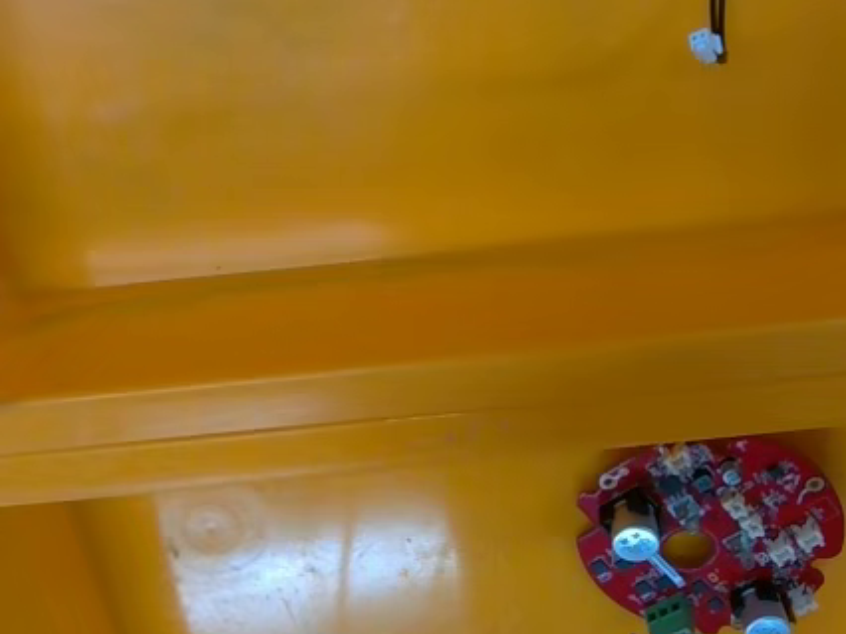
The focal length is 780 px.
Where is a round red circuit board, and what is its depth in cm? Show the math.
Position in the image: (749, 509)
Endpoints: (580, 550), (843, 524)
Size in pixels = sqrt((843 - 580)^2 + (550 - 524)^2) = 264 px
Actual size ≈ 9.1 cm
Distance from the camera = focal length * actual size / size in pixels = 780 * 9.1 / 264 = 26.9 cm
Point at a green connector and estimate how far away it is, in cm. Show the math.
Position in the image: (674, 617)
Endpoints: (648, 623), (691, 614)
Size in pixels = sqrt((691 - 648)^2 + (623 - 614)^2) = 44 px
Actual size ≈ 1.6 cm
Distance from the camera = focal length * actual size / size in pixels = 780 * 1.6 / 44 = 28.4 cm
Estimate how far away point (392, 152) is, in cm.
23.4
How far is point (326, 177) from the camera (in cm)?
23.7
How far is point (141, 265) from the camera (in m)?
0.25
